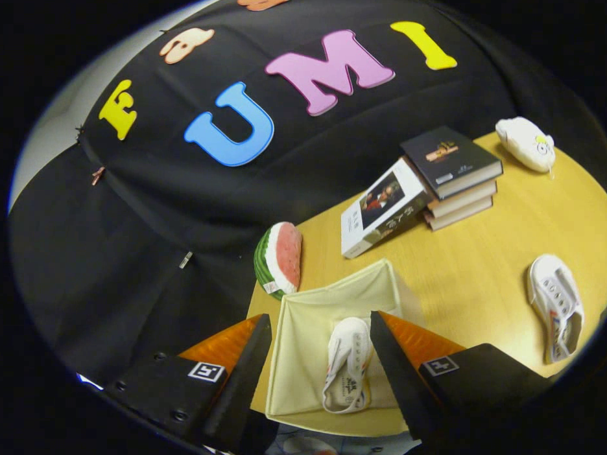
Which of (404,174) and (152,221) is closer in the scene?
(404,174)

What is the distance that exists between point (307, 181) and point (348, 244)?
376 mm

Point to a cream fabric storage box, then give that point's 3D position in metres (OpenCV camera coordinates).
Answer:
(301, 317), at (-0.005, 0.171, 0.325)

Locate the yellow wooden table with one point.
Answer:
[482,264]

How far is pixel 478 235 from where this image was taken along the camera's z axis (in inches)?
12.69

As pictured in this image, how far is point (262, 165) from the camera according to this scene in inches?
29.17

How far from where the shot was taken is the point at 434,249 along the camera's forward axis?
0.385 metres

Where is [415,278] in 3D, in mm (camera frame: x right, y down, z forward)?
(224, 117, 376)

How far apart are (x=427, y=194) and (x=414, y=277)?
19.3 cm

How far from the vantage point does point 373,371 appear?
0.884ft

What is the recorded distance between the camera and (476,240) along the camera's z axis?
32.0 centimetres

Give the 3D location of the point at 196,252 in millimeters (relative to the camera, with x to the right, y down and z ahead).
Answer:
(-555, 142, 998)

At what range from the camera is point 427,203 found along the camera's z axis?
374 millimetres

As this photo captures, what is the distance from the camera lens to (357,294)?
0.938 feet

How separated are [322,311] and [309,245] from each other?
376mm

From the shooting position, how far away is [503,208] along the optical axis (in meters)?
0.305

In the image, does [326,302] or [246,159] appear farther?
[246,159]

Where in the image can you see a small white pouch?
(526,142)

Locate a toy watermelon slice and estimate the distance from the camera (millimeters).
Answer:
(281,258), 575 millimeters

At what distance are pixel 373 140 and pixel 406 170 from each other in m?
0.287

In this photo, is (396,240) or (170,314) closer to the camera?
(396,240)
